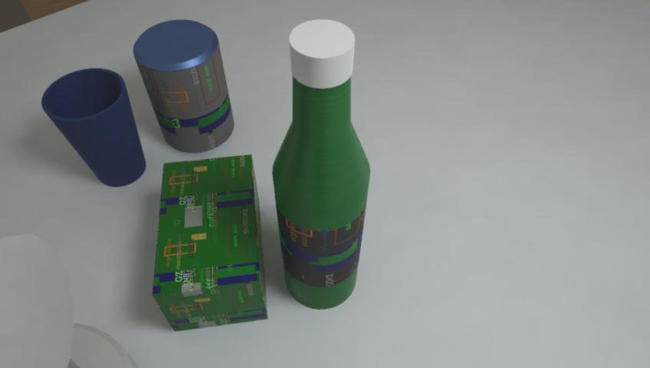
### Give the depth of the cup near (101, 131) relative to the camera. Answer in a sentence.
In camera coordinates, the cup near (101, 131) has a depth of 39.0 cm.

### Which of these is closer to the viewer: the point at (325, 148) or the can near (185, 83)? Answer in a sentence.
The point at (325, 148) and the can near (185, 83) differ in depth, and the closer of them is the point at (325, 148).

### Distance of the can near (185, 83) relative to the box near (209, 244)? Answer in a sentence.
The distance from the box near (209, 244) to the can near (185, 83) is 15.3 cm.

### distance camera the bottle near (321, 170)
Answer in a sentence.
The z-distance from the camera to the bottle near (321, 170) is 25.8 cm.

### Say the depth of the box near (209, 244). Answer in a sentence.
The camera sees the box near (209, 244) at a depth of 34.1 cm.

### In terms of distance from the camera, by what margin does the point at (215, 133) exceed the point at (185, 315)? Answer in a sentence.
Behind the point at (185, 315), at a greater camera distance, sits the point at (215, 133), by 12.2 cm.

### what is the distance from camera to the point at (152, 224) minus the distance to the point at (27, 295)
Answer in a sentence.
Relative to the point at (27, 295), the point at (152, 224) is further back by 21.8 cm.

